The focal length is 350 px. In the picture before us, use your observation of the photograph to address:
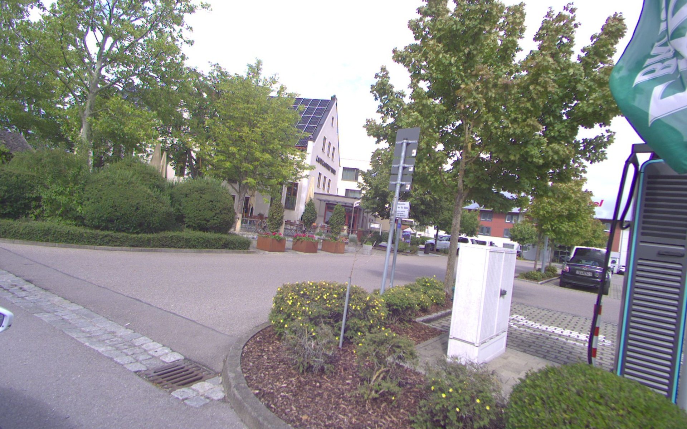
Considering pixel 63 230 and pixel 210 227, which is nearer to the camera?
pixel 63 230

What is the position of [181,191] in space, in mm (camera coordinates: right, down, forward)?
(-5274, -1022, 11407)

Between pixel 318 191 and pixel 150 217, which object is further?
pixel 318 191

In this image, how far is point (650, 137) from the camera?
9.42ft

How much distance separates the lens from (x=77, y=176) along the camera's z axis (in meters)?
9.06

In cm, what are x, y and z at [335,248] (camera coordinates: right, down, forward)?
(-46, 112, 1682)

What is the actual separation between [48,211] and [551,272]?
21.0 metres

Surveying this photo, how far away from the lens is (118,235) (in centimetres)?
923

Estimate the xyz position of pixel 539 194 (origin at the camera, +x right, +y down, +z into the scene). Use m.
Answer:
(4.32, -0.64, 7.83)

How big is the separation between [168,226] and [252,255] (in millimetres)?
2739

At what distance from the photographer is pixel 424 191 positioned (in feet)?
30.5

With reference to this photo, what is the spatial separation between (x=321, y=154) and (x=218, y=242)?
25008 mm

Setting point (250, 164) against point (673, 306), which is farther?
point (250, 164)

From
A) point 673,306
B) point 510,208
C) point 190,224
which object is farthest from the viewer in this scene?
point 190,224

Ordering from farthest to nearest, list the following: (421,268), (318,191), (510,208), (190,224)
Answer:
(318,191), (421,268), (190,224), (510,208)

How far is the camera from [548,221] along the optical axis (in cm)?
1648

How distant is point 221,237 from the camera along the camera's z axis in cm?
1152

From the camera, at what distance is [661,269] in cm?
314

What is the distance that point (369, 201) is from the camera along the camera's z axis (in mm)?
23858

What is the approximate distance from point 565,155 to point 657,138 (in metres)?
4.10

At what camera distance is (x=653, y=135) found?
9.21ft

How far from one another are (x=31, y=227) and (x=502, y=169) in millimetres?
11192

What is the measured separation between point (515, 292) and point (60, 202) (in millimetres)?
10089
